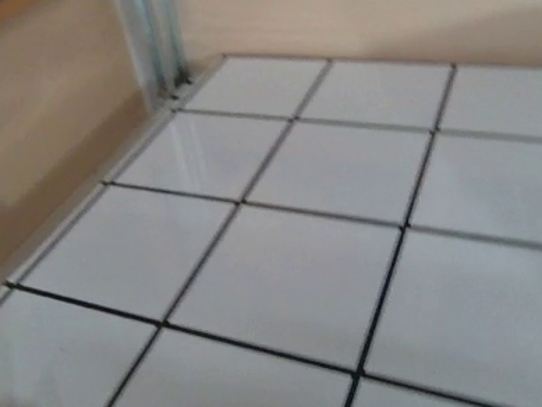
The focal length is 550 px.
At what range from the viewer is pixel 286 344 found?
25.1 centimetres

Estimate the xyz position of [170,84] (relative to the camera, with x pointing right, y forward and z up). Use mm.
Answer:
(-95, 530, 112)

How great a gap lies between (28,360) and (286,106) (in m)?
0.262

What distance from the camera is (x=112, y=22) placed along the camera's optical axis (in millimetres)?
482

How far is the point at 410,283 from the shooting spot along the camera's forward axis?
273mm

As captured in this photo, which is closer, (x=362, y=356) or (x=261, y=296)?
(x=362, y=356)

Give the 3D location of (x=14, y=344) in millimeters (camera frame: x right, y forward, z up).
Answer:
(-131, 269, -72)

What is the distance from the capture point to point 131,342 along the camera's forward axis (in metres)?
0.263

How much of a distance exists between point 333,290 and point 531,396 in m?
0.099

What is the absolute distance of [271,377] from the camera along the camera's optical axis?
23.8cm

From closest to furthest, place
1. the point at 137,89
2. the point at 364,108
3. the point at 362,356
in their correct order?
the point at 362,356 < the point at 364,108 < the point at 137,89

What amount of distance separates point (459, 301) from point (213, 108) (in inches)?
10.13

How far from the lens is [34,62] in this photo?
1.332 ft

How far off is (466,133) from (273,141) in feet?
0.418

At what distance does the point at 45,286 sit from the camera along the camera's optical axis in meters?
0.301

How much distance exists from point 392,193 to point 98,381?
19.5cm

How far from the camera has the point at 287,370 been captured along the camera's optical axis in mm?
241

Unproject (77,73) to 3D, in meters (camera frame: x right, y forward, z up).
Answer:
(-0.157, 0.449, 0.105)

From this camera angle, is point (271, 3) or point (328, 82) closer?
point (328, 82)

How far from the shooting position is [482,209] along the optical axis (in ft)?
1.018

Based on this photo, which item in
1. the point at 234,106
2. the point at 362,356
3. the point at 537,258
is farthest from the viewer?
the point at 234,106

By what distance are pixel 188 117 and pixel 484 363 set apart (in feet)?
0.949

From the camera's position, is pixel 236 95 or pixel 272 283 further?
pixel 236 95
